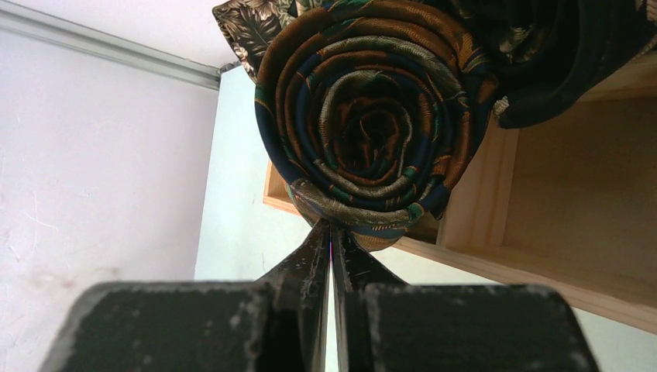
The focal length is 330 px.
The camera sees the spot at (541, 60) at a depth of 92 millimetres.
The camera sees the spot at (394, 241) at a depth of 121 millimetres.
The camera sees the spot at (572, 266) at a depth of 134 millimetres.
